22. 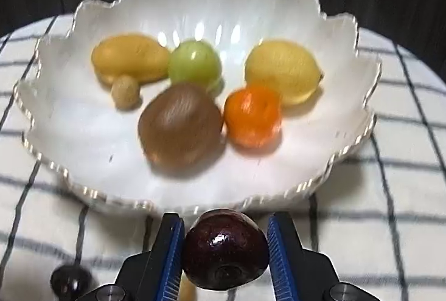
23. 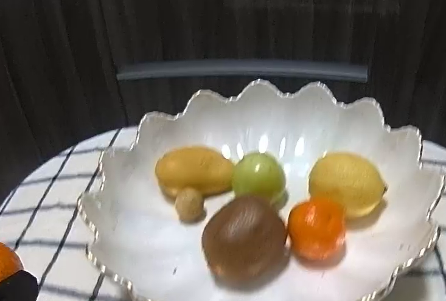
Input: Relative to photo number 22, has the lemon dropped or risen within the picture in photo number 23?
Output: dropped
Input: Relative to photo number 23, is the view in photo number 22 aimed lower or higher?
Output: lower
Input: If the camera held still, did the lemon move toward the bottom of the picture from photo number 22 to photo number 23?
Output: yes
